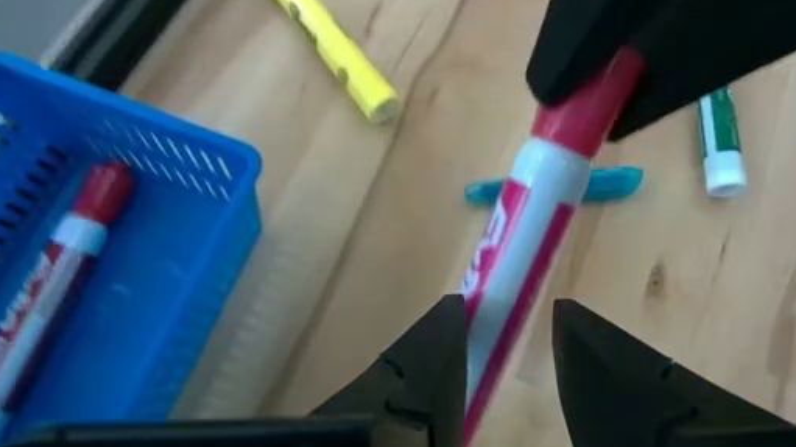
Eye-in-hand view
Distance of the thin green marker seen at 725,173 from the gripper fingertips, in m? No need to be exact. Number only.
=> 0.18
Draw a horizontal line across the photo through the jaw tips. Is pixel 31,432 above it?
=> no
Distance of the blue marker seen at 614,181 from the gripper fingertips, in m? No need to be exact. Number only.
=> 0.15
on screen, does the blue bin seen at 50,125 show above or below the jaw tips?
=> above
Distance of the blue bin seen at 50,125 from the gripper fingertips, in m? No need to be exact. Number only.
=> 0.22
